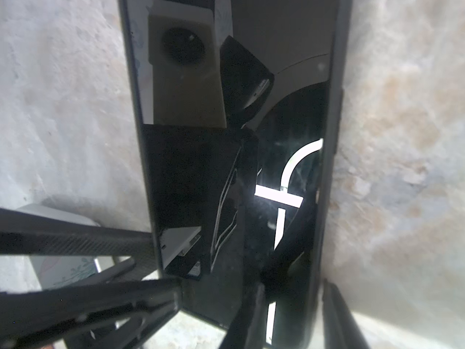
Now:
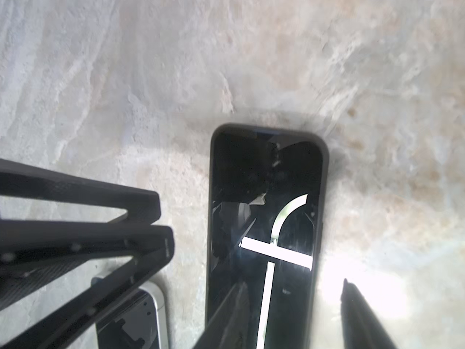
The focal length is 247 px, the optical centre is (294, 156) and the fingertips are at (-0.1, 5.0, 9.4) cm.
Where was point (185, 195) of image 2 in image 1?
[108, 77]
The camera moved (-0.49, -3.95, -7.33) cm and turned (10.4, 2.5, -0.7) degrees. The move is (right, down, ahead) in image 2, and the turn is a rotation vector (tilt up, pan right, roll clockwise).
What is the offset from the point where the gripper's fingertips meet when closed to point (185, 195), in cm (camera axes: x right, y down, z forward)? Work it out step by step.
Match in image 1: (108, 77)
Lens distortion: small
With the camera's turn undone = (108, 77) rotated by (-10.4, -2.5, 0.7) degrees = (100, 120)
Parallax in x = 100 - 185 = -85 px
Pixels from centre = 100 - 294 = -194 px
Depth = (focal length * move right - pixels from centre * move ahead) / parallax = (247 * (-0.49) - (-194) * (-7.33)) / (-85) = (-121.03 - 1422.02) / (-85) = -1543.05 / (-85) = 18.2 cm
Right of the camera: about -7.9 cm
Down from the camera: about 2.6 cm
Offset = (right, down, depth) - fingertips = (-7.9, 2.6, 18.2) - (-0.1, 5.0, 9.4) = (-7.8, -2.4, 8.8) cm
Between the fingers? no
